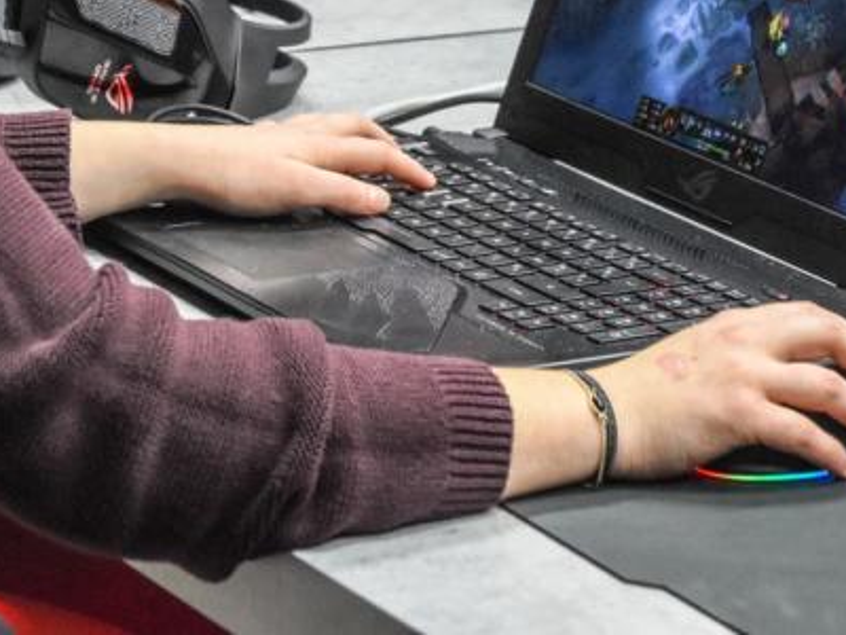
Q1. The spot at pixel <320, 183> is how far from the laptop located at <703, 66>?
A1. 0.21 m.

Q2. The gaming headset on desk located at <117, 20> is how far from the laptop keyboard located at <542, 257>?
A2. 0.34 m.

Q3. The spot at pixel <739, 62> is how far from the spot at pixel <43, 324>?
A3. 0.50 m.

